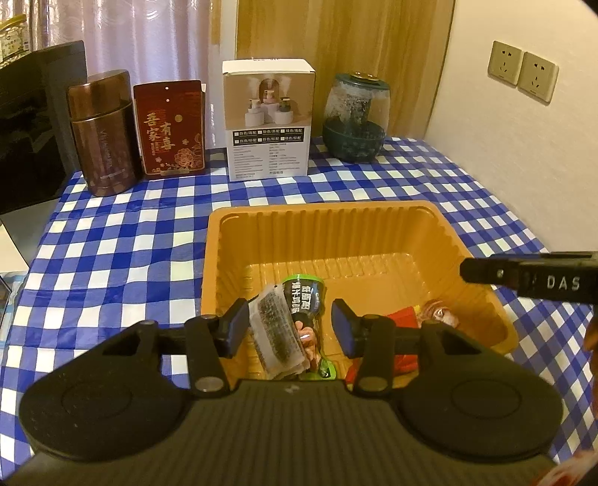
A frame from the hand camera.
camera depth of the point at 72,152 (centimetres):
51
range delta the red box at pixel 170,127 minus the orange plastic tray at pixel 336,224 (centimetres):
7
sensor-to-brown canister at pixel 103,133 distance (centimetres):
33
the white product box at pixel 267,120 minus the point at 267,221 depth (centimetres):
9
depth reading for the green-black packet at pixel 305,299 (centimetres):
27
the point at 413,254 range from camera (centimetres):
34
